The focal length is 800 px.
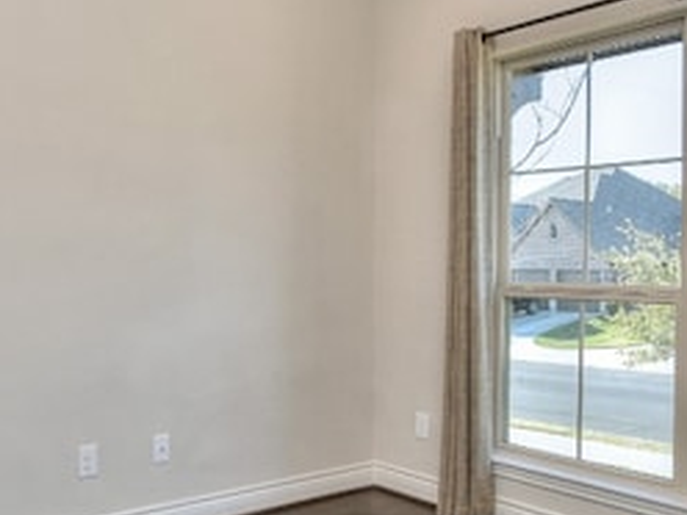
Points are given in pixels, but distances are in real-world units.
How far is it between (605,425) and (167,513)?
179 centimetres

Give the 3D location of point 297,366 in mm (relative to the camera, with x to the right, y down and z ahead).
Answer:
(-223, 513, 3719)

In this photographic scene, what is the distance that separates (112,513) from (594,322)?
2.05 m

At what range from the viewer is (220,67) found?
3445mm

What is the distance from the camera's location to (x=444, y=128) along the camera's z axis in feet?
12.2

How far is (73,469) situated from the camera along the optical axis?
9.82 feet

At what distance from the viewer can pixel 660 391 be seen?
9.97ft

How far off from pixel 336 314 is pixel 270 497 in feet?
2.97

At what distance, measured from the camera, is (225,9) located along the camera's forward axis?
136 inches

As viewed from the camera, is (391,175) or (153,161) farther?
(391,175)

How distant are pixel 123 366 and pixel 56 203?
69cm

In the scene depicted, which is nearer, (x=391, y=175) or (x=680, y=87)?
(x=680, y=87)

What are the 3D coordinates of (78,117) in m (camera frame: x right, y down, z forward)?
(-1.02, -0.53, 3.02)

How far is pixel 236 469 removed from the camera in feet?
11.5

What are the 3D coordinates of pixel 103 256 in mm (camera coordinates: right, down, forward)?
(-947, -3, 3088)

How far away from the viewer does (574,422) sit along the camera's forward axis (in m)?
3.31

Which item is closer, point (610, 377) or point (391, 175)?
point (610, 377)

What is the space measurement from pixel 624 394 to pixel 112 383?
1.98m

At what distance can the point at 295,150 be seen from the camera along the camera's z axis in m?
3.71

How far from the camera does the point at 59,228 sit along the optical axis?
297 cm

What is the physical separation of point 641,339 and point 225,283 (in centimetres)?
167
